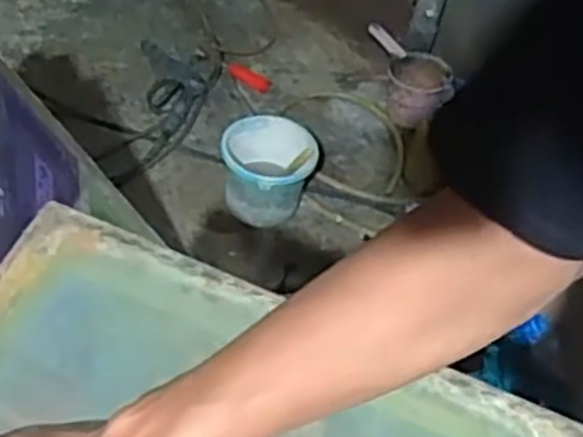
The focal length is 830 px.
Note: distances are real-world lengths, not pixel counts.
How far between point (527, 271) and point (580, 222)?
5.3 centimetres

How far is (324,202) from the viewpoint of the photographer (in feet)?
5.867

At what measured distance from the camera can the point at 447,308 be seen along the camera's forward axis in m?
0.408

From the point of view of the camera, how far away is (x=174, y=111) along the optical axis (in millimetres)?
1906

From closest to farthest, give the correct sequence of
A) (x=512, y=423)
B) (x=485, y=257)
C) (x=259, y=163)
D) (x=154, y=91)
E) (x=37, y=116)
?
(x=485, y=257), (x=512, y=423), (x=37, y=116), (x=259, y=163), (x=154, y=91)

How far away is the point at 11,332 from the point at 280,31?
1.723 m

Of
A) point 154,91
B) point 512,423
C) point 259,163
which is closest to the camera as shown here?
point 512,423

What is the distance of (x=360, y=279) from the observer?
1.371 ft

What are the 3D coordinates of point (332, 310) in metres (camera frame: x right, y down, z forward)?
(0.020, 0.046, 0.420)

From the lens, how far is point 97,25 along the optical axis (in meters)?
2.098

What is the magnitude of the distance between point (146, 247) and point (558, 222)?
1.056 ft

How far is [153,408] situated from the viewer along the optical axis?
446mm

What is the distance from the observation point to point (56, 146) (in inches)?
44.58

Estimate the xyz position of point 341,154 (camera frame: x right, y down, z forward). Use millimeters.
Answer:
(113, -146, 1907)

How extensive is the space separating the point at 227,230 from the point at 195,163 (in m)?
0.217

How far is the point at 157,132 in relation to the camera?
1.867 metres

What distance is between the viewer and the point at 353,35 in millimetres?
2218

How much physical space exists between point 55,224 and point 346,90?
1522 millimetres

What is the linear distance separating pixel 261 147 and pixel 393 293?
4.325 feet

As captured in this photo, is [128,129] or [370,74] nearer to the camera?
[128,129]

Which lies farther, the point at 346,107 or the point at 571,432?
the point at 346,107

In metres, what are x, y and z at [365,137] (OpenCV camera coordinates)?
(0.171, -0.188, 1.953)

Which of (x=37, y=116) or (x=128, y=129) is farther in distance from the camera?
(x=128, y=129)
